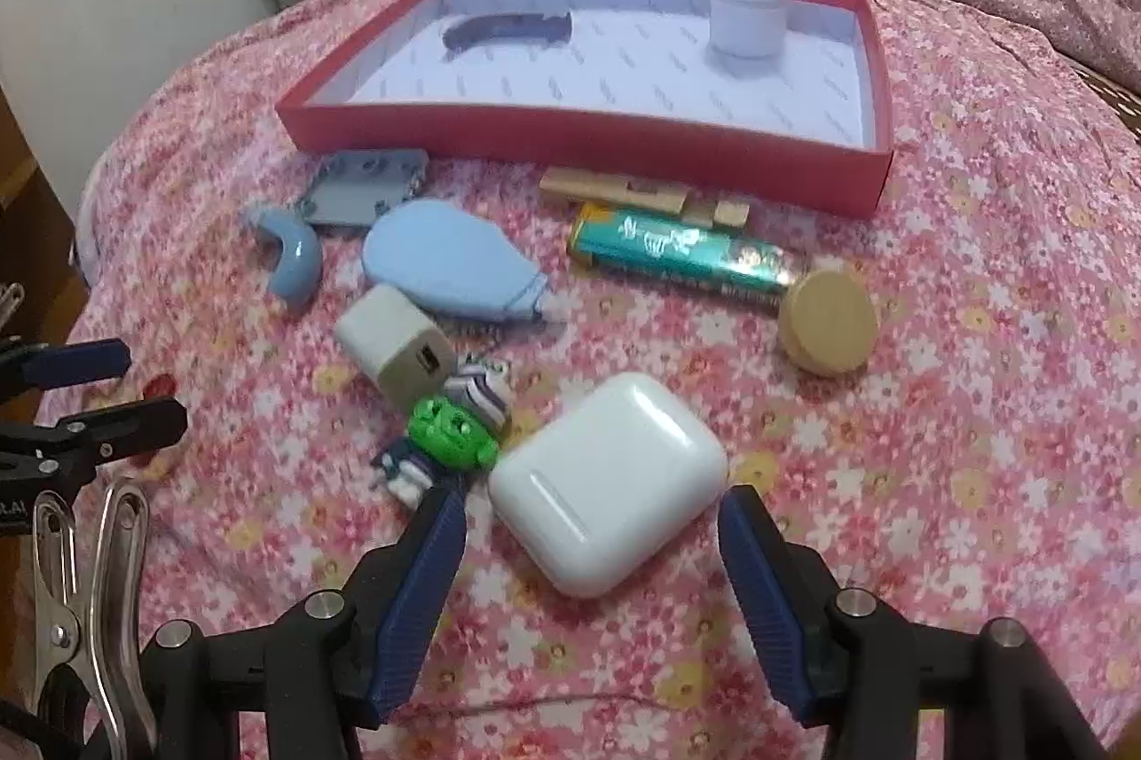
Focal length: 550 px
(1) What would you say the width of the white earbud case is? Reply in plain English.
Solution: 5.3 cm
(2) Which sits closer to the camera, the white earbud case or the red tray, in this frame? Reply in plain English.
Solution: The nearer one is the white earbud case.
